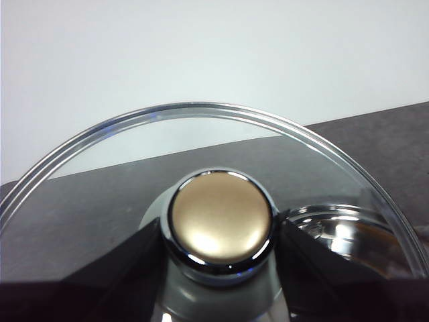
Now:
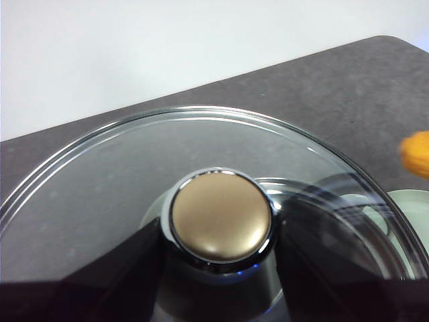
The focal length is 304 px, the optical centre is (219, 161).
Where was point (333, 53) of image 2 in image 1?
[411, 109]
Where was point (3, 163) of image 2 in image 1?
[120, 179]
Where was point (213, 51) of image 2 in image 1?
[295, 102]
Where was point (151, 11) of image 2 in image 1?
[248, 69]
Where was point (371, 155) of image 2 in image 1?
out of view
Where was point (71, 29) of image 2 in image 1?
[186, 81]
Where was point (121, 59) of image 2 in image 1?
hidden
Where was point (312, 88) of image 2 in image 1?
[388, 139]
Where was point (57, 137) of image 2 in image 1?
[161, 163]
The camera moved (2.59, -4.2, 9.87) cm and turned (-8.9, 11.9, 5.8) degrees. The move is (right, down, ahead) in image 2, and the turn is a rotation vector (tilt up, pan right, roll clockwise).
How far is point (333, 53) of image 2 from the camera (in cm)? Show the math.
In image 1: (411, 109)
Lens distortion: small
Without the rotation = (411, 109) rotated by (8.9, -11.9, -5.8) degrees = (330, 51)
Shift in x = 330 - 333 = -3 px, too small to triangulate
Depth by eye ≈ 87.3 cm
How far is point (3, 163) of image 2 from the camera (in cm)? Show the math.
In image 1: (120, 179)
Lens distortion: small
Without the rotation = (120, 179) rotated by (8.9, -11.9, -5.8) degrees = (44, 145)
Shift in x = 44 - 3 = 41 px
Pixels from centre = 44 - 219 = -175 px
Depth = (focal length * move right - pixels from centre * move ahead) / shift = (304 * 2.59 - (-175) * 9.87) / 41 = (787.36 - (-1727.25)) / 41 = 2514.61 / 41 = 61.3 cm
